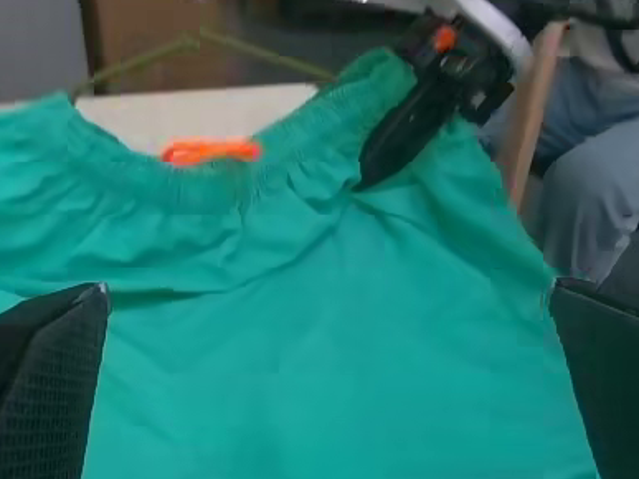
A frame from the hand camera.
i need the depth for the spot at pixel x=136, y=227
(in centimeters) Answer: About 33.8 cm.
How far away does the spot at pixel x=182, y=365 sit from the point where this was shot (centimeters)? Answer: About 29.5 cm.
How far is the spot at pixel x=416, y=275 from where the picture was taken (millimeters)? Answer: About 346 mm.
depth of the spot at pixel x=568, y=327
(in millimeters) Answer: About 102 mm.
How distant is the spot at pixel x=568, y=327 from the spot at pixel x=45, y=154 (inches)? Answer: About 11.7 in.
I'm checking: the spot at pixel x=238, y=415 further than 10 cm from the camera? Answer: Yes.
